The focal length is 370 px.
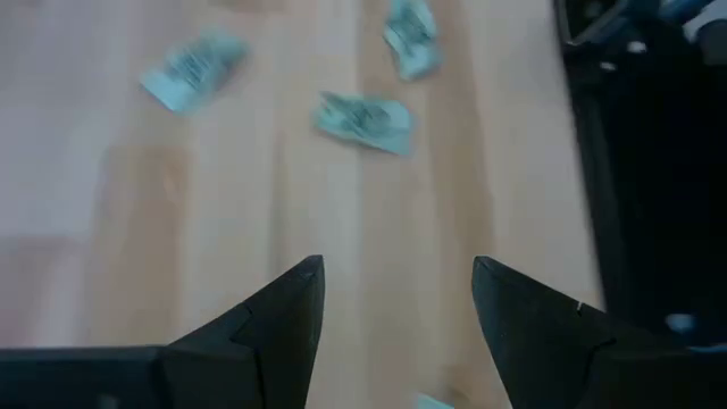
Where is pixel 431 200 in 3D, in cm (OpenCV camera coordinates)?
(3.6, -0.4, 20.9)

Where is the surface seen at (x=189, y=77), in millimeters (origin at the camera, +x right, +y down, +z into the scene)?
(-98, -71, 201)

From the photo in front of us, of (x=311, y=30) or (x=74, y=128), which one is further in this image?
(x=311, y=30)

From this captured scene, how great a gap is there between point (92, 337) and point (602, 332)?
204 mm

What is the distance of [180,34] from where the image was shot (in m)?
0.211

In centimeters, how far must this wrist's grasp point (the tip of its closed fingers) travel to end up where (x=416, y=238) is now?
9.5

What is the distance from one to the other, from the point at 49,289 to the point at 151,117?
0.318ft

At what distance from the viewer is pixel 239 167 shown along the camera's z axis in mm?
198

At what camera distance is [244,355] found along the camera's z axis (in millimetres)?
55

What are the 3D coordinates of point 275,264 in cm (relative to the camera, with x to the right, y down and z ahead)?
(-4.7, 2.9, 18.9)

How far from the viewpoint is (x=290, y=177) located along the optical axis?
20.1cm

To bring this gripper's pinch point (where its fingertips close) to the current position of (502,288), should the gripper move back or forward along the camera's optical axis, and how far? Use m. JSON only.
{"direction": "back", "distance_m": 0.023}

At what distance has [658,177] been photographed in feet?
0.760

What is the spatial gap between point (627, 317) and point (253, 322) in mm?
226

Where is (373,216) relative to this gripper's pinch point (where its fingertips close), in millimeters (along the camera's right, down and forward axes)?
(-7, -14, 93)

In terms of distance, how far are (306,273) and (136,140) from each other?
0.156 m

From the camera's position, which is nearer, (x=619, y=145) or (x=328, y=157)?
(x=328, y=157)

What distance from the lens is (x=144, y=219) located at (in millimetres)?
185

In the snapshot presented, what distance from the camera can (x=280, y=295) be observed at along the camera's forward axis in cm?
7.8

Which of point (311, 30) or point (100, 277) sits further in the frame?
point (311, 30)

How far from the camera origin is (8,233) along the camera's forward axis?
0.175 m

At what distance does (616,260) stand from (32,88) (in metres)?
0.339

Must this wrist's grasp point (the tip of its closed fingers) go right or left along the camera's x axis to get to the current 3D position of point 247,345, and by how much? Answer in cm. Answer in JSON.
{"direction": "left", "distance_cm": 2.9}

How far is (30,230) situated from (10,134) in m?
0.052

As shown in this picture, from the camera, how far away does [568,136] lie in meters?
0.232
